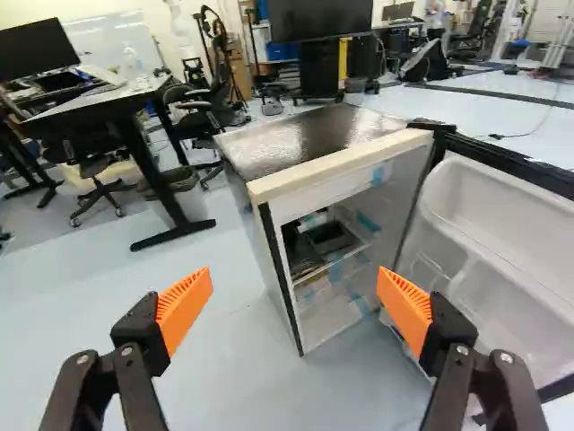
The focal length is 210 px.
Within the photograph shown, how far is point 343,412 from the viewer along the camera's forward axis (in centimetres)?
73.5

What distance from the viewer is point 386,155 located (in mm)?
447

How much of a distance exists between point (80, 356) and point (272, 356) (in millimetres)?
931

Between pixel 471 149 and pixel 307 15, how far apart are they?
4111 millimetres

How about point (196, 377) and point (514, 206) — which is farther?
point (196, 377)

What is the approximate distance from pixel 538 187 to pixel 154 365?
0.556 metres

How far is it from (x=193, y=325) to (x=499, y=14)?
8.811 m

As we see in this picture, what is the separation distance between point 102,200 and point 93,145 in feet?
2.899

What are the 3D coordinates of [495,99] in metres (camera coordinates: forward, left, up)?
(3.118, -2.992, 1.884)

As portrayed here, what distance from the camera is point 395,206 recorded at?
2.170 ft

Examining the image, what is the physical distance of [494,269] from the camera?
1.366 ft

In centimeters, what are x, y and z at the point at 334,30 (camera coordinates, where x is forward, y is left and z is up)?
(326.4, -58.9, 300.2)

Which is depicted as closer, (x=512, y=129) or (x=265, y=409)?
(x=265, y=409)

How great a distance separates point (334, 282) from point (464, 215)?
50.1 cm

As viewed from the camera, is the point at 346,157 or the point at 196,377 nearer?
the point at 346,157

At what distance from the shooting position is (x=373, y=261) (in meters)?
0.851

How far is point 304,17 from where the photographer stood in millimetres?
3216

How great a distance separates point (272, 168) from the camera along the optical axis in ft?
1.375

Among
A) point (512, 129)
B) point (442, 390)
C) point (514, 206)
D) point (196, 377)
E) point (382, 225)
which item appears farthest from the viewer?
point (512, 129)

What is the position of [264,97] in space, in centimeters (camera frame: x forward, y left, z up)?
(407.6, 61.0, 243.5)

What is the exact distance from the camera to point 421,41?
463.2 cm

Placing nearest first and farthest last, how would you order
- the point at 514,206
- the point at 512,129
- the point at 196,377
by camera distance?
the point at 514,206, the point at 196,377, the point at 512,129

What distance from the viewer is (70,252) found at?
153.8 centimetres
